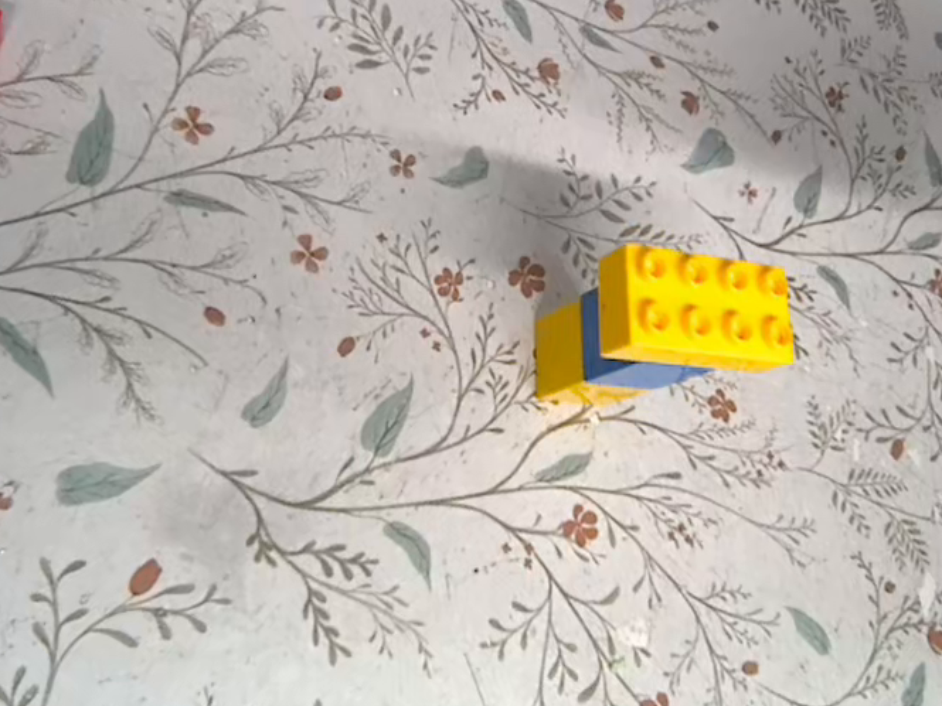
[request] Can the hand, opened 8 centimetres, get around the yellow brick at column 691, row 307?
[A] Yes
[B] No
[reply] A
